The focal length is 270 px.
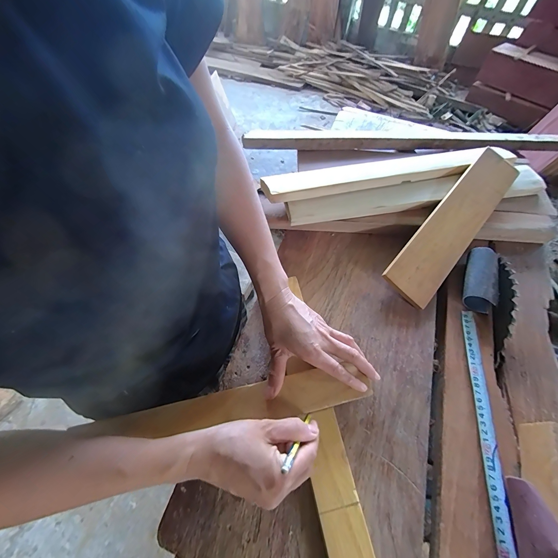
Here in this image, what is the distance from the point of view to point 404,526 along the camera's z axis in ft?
1.012

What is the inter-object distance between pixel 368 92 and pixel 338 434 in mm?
2743

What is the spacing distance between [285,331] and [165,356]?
141 mm

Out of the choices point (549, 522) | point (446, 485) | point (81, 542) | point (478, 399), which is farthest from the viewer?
point (81, 542)

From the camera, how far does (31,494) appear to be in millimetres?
223

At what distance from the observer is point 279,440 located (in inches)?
10.78

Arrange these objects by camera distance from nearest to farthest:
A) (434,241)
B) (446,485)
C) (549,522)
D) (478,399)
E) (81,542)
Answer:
(549,522), (446,485), (478,399), (434,241), (81,542)

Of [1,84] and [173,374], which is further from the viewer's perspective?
[173,374]

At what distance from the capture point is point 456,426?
365 millimetres

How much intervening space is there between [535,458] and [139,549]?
116.9cm

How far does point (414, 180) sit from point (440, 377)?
0.355 meters

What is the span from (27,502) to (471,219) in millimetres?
674

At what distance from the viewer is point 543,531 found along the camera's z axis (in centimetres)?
25.8

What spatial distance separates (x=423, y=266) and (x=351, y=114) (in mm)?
506

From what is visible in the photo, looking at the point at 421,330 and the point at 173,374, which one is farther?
the point at 421,330

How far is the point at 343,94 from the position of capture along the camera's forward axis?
2.414 metres

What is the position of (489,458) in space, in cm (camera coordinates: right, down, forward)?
(26.7, 22.8, 34.5)

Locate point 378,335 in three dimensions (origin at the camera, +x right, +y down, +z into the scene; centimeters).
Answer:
(15.4, 8.9, 42.4)

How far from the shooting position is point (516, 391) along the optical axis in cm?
39.4

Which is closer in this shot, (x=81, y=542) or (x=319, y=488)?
(x=319, y=488)

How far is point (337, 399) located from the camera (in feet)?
1.132

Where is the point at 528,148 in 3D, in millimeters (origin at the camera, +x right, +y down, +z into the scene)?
(642, -336, 699)

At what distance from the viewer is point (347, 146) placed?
0.601m
